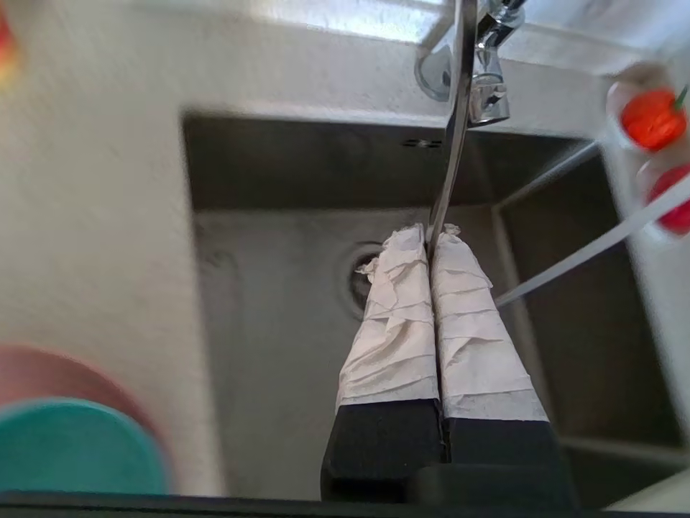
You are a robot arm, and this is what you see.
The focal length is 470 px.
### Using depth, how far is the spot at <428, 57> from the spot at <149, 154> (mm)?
299mm.

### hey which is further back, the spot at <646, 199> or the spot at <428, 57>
The spot at <646, 199>.

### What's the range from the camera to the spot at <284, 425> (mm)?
579mm.

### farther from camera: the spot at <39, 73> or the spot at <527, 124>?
The spot at <527, 124>.

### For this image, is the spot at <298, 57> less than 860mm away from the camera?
Yes.

